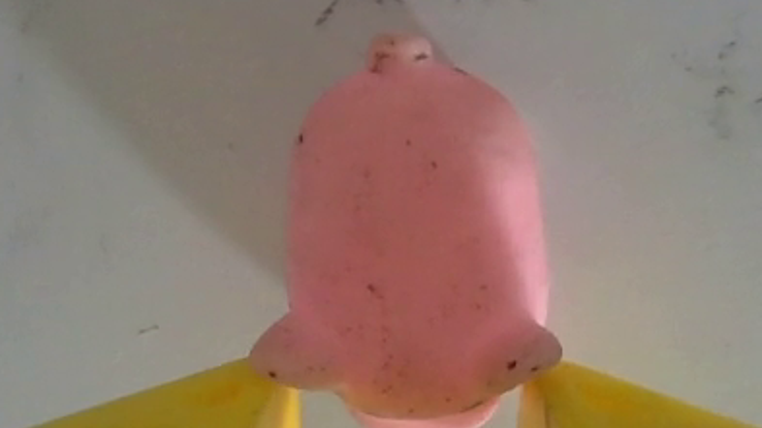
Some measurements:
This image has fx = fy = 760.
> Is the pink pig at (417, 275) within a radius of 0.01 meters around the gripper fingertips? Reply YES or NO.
NO
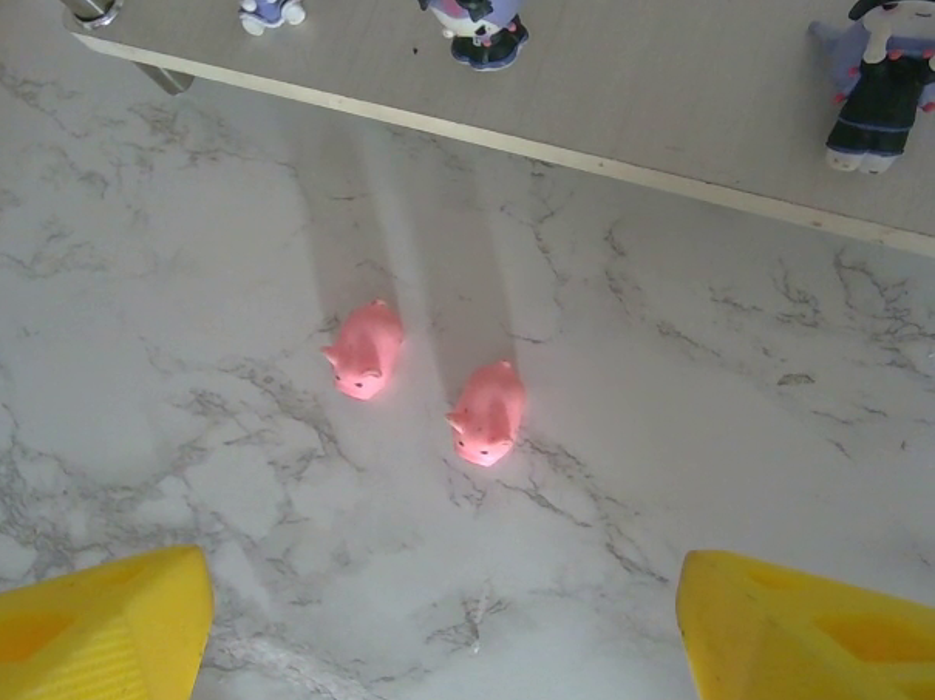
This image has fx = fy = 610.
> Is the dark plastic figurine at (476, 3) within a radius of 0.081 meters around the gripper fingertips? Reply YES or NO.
NO
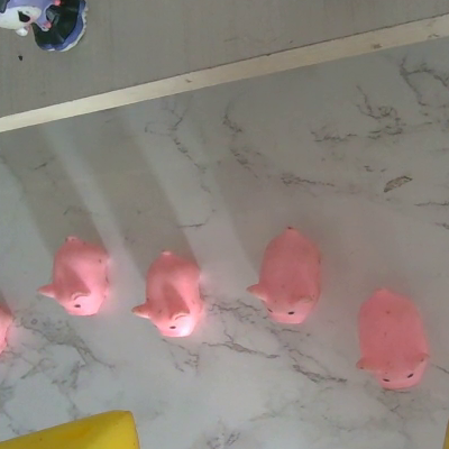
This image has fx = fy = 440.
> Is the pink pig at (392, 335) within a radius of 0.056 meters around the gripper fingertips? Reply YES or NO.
NO
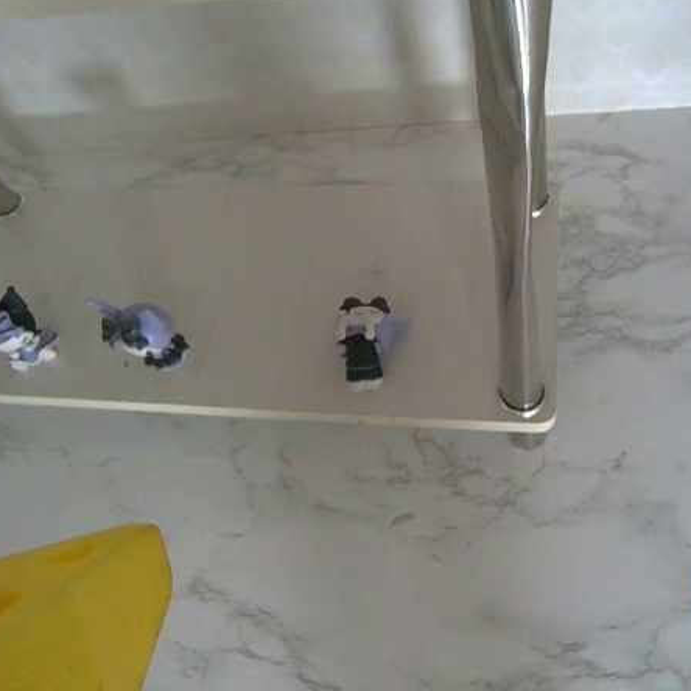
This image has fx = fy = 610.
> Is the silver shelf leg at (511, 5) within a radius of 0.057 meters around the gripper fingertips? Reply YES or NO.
NO
